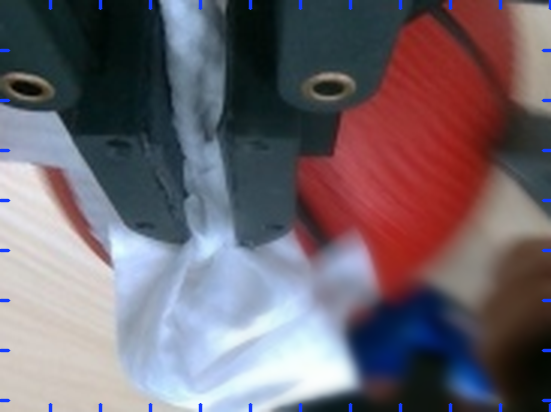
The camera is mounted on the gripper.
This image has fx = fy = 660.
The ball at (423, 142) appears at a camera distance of 11.8 centimeters.
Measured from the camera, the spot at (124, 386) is 37.9 centimeters away.
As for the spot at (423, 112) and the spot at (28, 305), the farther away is the spot at (28, 305).
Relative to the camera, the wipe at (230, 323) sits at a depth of 10.8 centimeters.
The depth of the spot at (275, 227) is 9.4 centimeters.
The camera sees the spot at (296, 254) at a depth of 11.0 centimeters.
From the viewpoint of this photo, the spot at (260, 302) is 10.6 centimeters away.
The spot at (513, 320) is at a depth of 20.9 centimeters.
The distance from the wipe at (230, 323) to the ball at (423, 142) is 4.7 centimeters.
